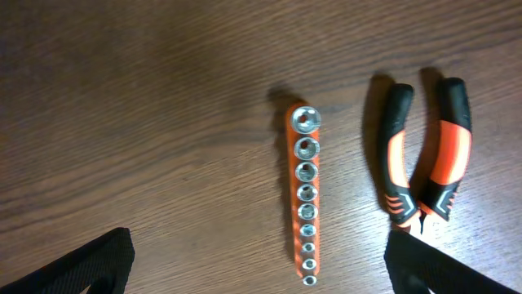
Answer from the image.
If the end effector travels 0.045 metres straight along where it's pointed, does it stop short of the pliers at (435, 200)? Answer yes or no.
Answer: Yes.
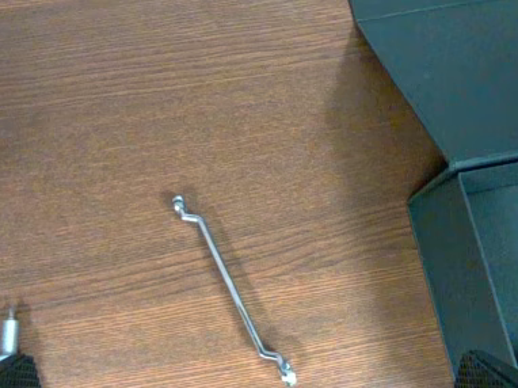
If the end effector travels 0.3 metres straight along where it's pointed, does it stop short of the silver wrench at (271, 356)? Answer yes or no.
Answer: No.
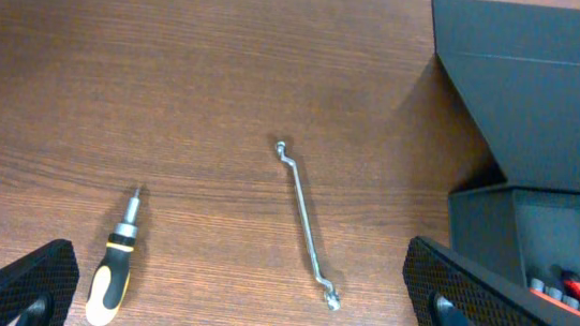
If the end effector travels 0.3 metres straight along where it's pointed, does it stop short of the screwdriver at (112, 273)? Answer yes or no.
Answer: No.
